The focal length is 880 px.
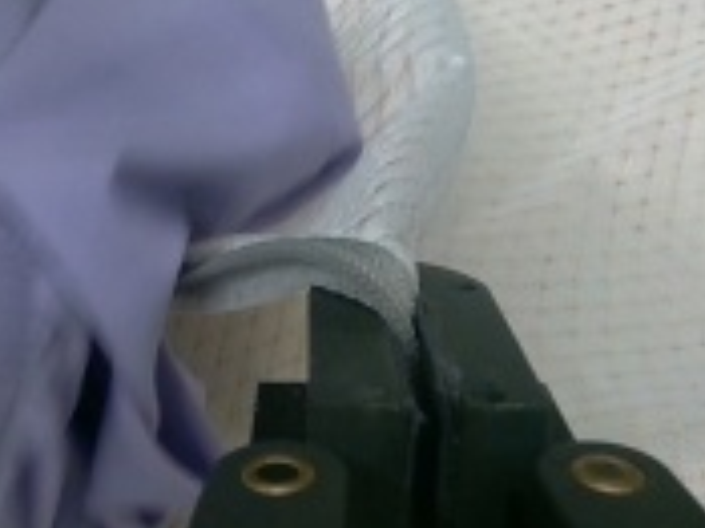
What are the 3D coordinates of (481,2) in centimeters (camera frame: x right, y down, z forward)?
(3.4, -6.9, 23.3)

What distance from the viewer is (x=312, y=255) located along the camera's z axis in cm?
10.7

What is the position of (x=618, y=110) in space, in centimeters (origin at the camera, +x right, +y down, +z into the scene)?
(6.6, -3.8, 22.2)

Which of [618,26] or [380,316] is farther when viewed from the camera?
[618,26]

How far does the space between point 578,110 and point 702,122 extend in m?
0.03

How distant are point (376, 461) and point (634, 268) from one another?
0.14 metres

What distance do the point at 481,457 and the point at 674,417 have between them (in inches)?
5.27

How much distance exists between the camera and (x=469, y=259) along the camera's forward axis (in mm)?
207

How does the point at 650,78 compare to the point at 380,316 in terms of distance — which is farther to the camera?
the point at 650,78

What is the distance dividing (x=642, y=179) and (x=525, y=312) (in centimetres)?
4.6

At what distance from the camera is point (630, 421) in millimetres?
193

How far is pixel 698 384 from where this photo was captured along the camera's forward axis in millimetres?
196

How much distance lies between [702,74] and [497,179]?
6.2 centimetres

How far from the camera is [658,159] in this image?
21.7cm

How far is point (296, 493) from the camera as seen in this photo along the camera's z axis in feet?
0.22

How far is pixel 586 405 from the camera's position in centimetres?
19.4

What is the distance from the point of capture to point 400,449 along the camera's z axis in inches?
3.04

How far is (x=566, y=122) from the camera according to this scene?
0.723 ft

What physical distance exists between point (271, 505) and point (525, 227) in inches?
6.05

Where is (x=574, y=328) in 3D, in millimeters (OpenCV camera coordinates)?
(50, 15, 201)
